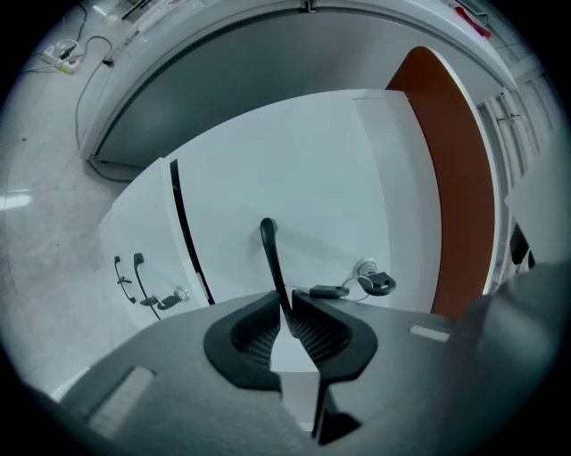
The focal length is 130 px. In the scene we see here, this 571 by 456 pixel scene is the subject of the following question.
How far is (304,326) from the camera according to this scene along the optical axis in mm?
83

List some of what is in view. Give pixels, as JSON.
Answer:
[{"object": "rust-orange panel", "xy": [455, 179]}, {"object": "drawer handle", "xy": [268, 243]}]
